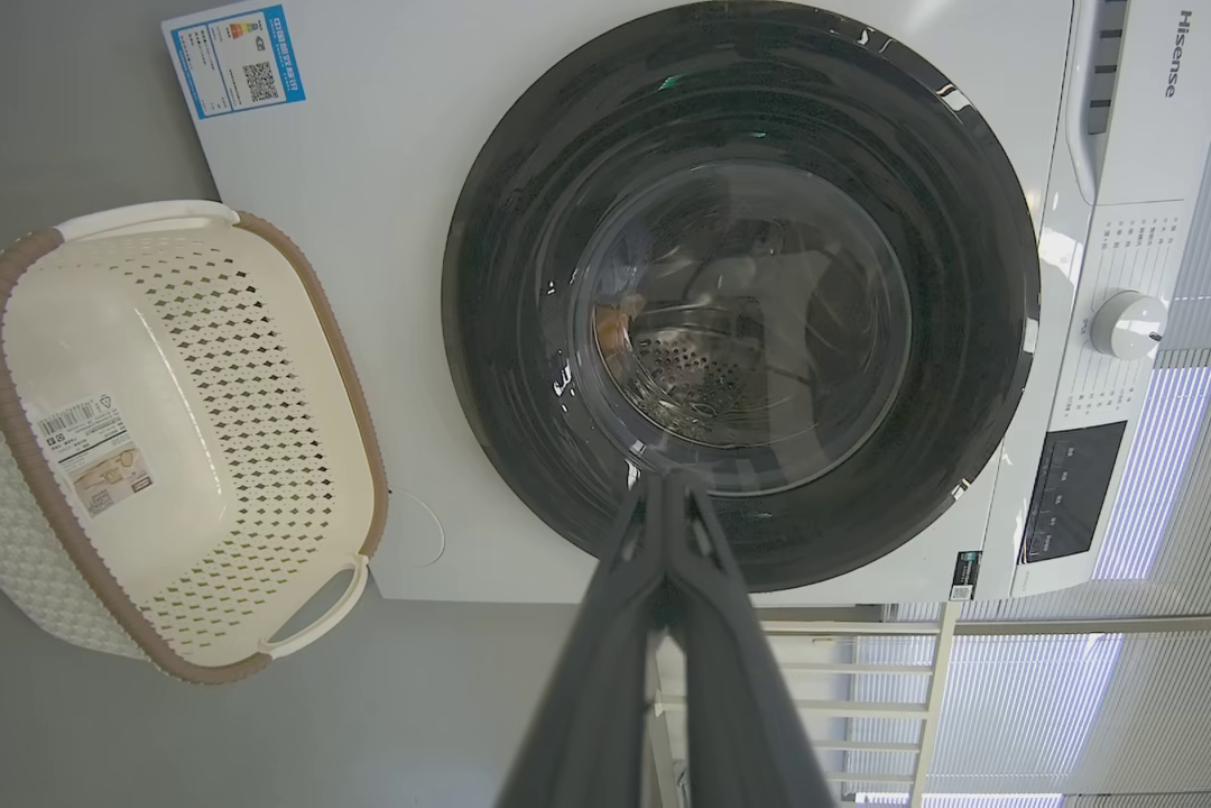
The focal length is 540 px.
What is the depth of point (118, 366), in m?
0.368
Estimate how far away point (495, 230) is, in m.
0.398
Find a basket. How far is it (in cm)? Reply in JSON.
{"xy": [175, 492], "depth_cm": 40.4}
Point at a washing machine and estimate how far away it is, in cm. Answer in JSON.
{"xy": [694, 231], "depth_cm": 44.1}
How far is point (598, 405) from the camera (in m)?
0.494
